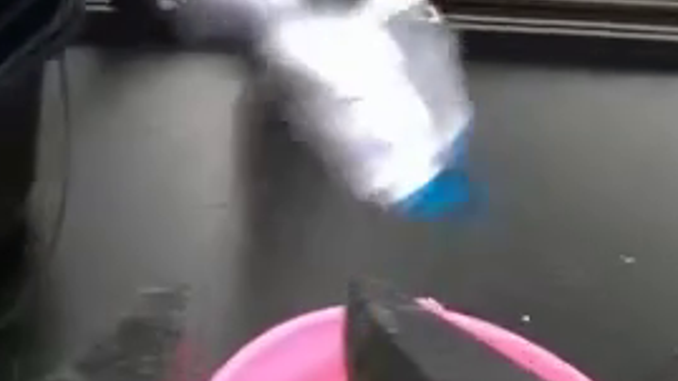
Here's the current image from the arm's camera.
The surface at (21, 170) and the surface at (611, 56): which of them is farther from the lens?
surface at (611, 56)

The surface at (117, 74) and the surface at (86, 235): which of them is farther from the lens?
surface at (117, 74)

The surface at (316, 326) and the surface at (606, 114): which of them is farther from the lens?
surface at (606, 114)

